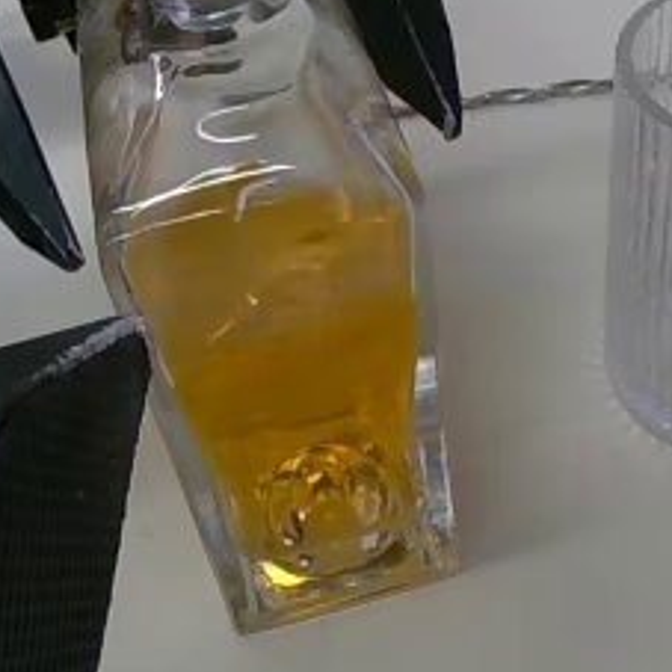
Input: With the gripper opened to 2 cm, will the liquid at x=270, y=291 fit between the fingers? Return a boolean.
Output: False
